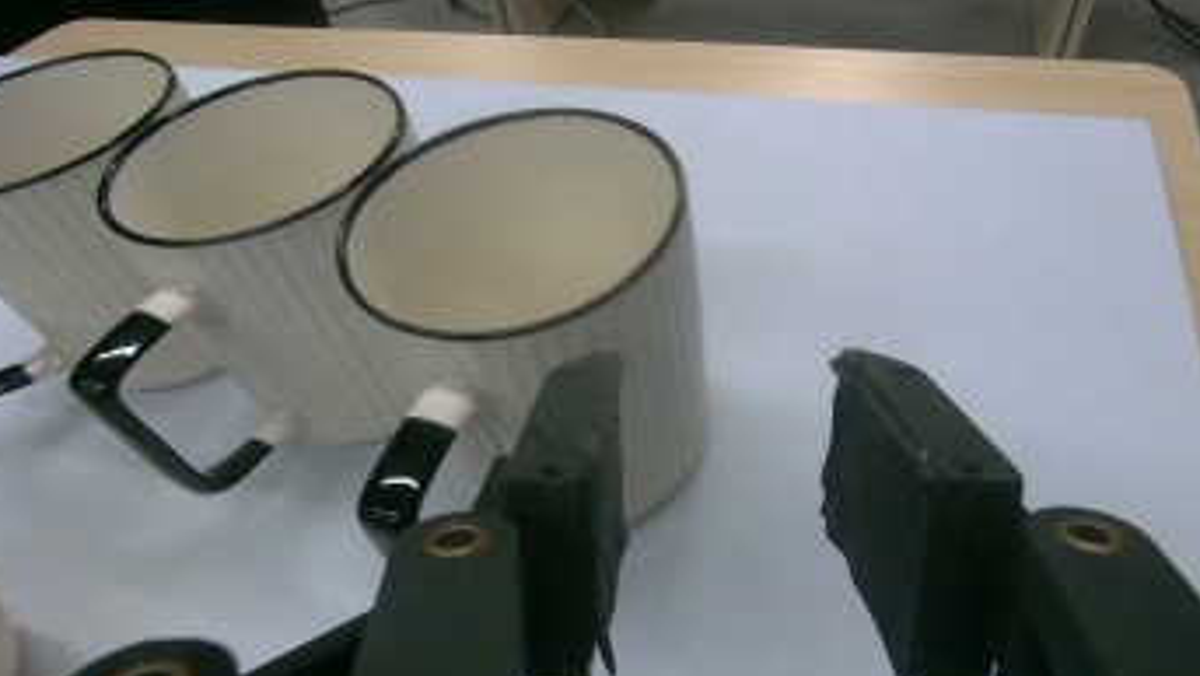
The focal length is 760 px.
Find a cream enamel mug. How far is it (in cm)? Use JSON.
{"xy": [232, 183], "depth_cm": 25.0}
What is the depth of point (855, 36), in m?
1.781
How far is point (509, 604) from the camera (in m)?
0.061
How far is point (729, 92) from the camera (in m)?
0.431
